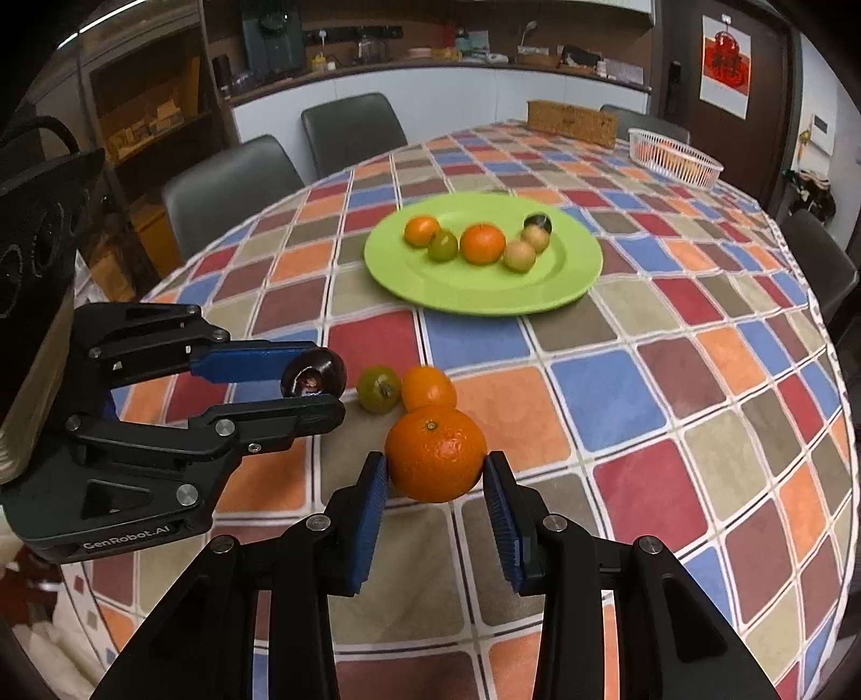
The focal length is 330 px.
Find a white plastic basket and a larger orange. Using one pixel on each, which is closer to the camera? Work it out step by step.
White plastic basket: at (659, 154), depth ≈ 51.4 cm
Larger orange: at (435, 448), depth ≈ 10.9 cm
Comparison: 10.9 < 51.4
Closer to the camera: larger orange
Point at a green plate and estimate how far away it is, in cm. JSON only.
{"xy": [563, 273], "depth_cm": 25.6}
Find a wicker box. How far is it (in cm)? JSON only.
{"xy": [566, 120], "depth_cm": 65.2}
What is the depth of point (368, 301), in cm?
26.7
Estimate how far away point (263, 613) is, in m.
0.122
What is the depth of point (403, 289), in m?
0.243
